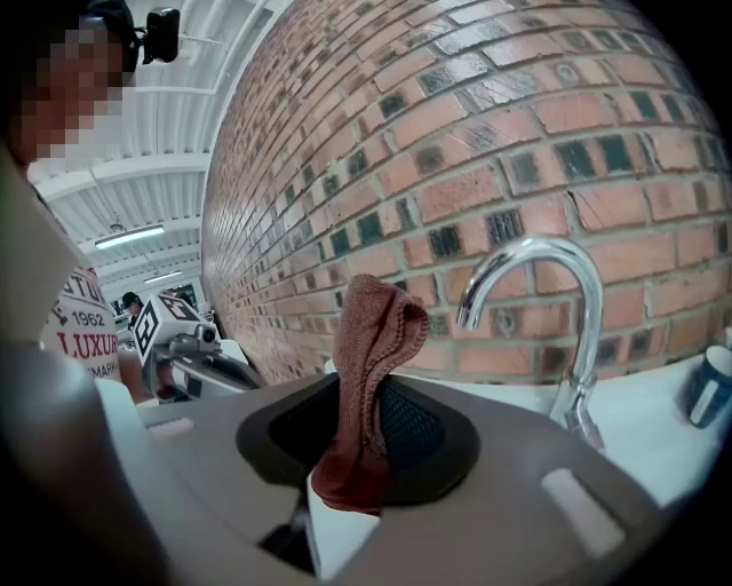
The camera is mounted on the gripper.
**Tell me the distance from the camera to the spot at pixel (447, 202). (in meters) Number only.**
0.207

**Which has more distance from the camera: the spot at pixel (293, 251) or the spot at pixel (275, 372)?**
spot at pixel (275, 372)

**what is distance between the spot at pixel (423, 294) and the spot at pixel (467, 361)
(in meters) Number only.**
0.132

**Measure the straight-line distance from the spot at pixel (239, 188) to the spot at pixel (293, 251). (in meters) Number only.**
0.563

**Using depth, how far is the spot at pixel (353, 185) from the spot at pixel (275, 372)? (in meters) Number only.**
1.176

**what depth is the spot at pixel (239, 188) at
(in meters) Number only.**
0.636

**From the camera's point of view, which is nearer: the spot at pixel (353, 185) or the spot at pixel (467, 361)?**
spot at pixel (467, 361)

